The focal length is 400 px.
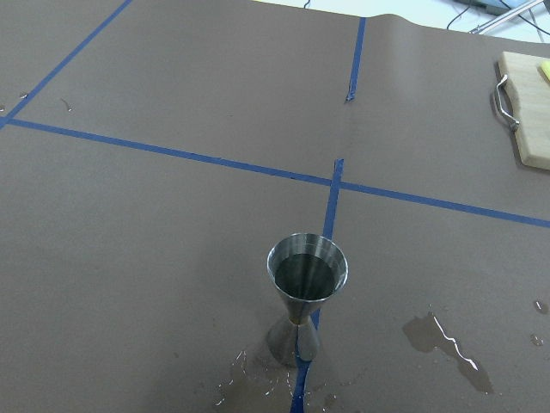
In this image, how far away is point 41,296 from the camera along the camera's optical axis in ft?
1.113

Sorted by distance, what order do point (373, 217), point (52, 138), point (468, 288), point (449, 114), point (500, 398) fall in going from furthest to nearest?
1. point (449, 114)
2. point (52, 138)
3. point (373, 217)
4. point (468, 288)
5. point (500, 398)

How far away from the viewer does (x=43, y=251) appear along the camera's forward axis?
1.207ft

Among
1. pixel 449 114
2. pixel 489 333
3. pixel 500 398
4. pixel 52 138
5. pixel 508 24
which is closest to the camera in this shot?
pixel 500 398

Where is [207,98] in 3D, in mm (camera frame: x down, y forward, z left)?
(-145, 526, 89)

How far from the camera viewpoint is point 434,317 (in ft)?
1.129

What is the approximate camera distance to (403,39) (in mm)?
648

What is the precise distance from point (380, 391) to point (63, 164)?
1.275ft

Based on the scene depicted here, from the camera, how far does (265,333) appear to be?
0.327m

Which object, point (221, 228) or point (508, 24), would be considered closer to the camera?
point (221, 228)

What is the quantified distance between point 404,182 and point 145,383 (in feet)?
1.060

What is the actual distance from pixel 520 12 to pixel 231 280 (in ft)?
3.063

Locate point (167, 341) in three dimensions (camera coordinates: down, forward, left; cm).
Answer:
(10.6, 32.0, 8.7)

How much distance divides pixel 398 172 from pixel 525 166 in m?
0.156

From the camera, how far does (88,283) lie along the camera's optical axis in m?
0.349

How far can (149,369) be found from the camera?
1.001 ft

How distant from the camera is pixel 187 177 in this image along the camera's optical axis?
0.435 metres

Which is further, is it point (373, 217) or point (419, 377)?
point (373, 217)

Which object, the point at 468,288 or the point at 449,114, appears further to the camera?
the point at 449,114

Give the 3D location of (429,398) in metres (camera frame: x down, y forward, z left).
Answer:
(0.143, 0.301, -0.116)

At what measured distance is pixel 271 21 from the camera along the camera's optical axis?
2.187ft

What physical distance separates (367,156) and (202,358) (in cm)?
29.0

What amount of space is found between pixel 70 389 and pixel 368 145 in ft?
1.261
